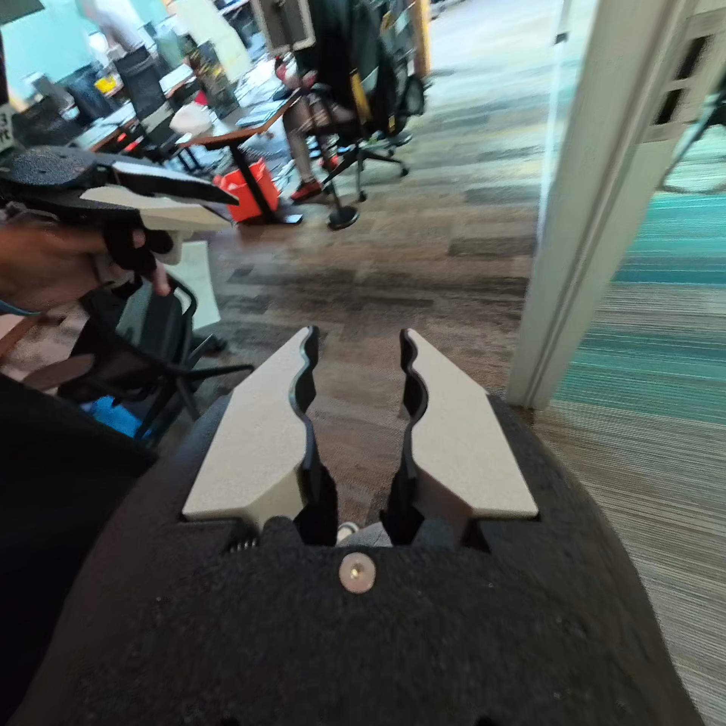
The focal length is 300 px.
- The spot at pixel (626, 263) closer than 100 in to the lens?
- yes
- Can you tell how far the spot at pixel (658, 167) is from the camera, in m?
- About 0.45 m.
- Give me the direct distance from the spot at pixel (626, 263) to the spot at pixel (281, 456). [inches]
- The distance is about 73 in.
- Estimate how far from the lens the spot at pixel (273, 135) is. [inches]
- Approximately 142 in.
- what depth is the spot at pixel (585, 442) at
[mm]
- Approximately 1038 mm.
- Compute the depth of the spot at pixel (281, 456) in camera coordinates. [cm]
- Around 7 cm.
